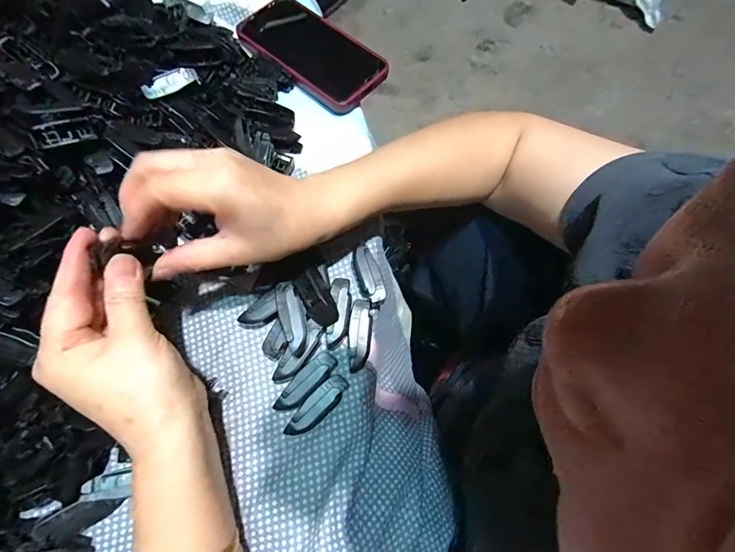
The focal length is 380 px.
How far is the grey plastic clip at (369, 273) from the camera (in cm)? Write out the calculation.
Opposite edges: (358, 247), (380, 306)
Physical size ~ 5.2 cm
Size in the image = sqrt((380 - 358)**2 + (306 - 247)**2) = 63 px
Distance = focal length * physical size / size in the image = 380 * 5.2 / 63 = 31.4 cm
